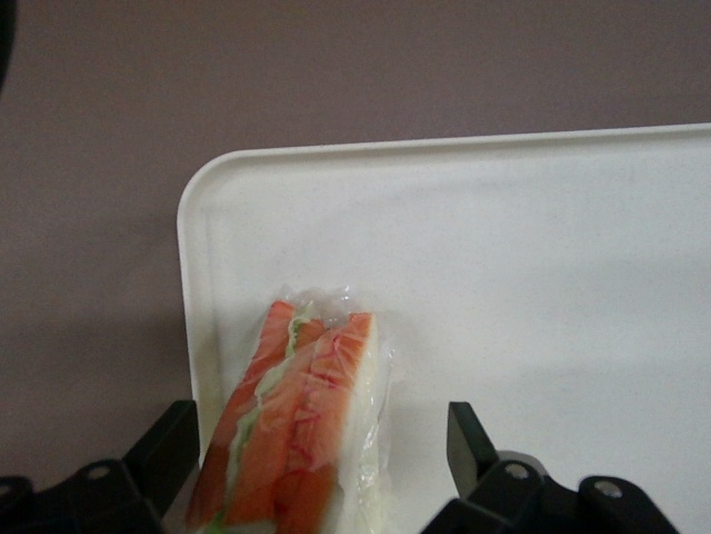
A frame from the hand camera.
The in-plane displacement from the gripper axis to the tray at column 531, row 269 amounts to 10 cm to the right and 4 cm up.
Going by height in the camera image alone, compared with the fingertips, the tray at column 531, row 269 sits higher.
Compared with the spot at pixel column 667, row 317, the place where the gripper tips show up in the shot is lower.
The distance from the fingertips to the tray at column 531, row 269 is 13 cm.
